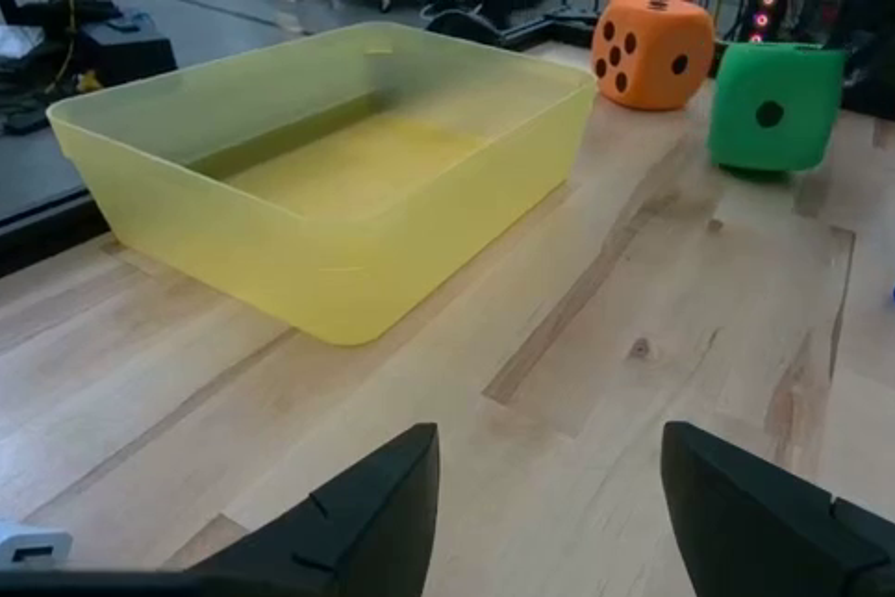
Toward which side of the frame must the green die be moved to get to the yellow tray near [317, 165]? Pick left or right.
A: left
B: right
A
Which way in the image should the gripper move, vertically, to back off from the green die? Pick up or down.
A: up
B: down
B
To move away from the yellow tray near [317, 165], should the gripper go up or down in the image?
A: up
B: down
B
